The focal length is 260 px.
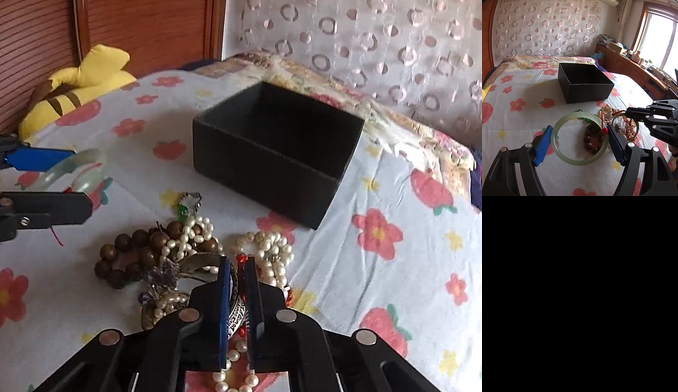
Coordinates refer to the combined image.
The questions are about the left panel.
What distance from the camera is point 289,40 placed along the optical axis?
1.794m

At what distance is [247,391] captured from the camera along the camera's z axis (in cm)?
11.6

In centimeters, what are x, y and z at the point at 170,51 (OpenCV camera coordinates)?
(-31.6, -65.4, 98.9)

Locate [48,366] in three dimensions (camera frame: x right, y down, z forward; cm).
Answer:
(-12.8, 11.4, 10.5)

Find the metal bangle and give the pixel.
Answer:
(236, 314)

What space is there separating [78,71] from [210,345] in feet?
2.360

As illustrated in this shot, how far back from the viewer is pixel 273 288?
3.77 inches

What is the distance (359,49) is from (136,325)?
208.4cm

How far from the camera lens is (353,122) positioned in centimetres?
24.4

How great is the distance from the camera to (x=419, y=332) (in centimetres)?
14.4

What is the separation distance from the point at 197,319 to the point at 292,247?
5.27 inches

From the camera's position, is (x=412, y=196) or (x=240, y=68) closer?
(x=412, y=196)

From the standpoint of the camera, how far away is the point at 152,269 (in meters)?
0.152

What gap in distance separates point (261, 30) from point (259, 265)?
87.37 inches

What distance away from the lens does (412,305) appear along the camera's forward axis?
6.37 inches

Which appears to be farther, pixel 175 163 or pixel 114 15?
pixel 114 15

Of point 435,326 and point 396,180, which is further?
point 396,180

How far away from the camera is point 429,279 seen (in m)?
0.179
